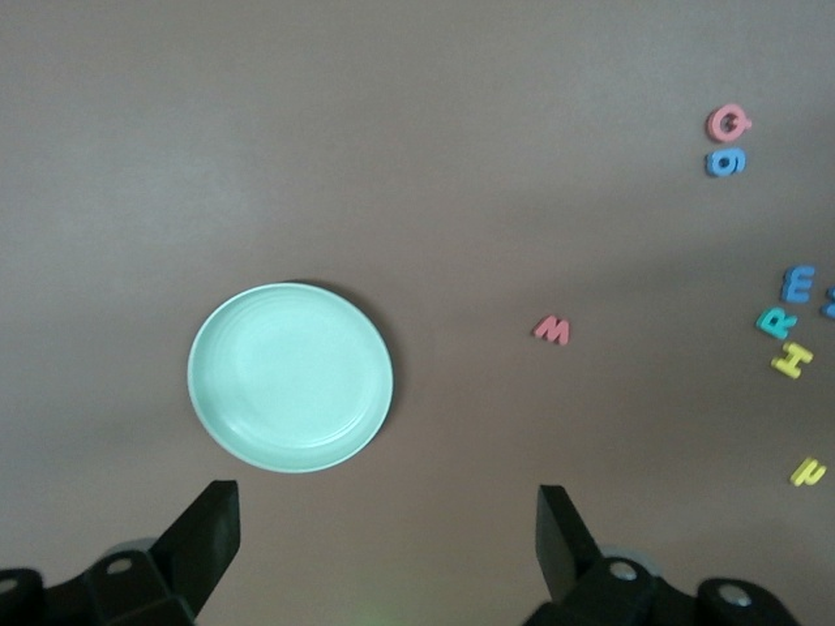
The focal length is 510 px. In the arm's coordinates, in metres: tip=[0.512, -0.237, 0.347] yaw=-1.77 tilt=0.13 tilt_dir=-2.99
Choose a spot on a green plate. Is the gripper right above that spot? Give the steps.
Green plate: pixel (291, 378)
Going straight down, the gripper lands at: (394, 305)
Offset right in the picture ~ -0.109 m
Offset up in the picture ~ -0.073 m
Picture right, in the arm's axes = (cos(yaw), sin(yaw)) = (cos(-1.77), sin(-1.77)) = (-0.198, -0.980)
Picture up, in the arm's axes = (-sin(yaw), cos(yaw)) = (0.980, -0.198)
Move = offset right * picture right + offset up * picture up = -0.109 * (-0.198, -0.980) + (-0.073) * (0.980, -0.198) = (-0.050, 0.121) m
New position = tip + move = (0.512, -0.237) + (-0.050, 0.121) = (0.462, -0.116) m
Length of the move = sqrt((-0.050)**2 + 0.121**2) = 0.131 m
Lined up (within 0.02 m)? 0.131 >= 0.02, so no
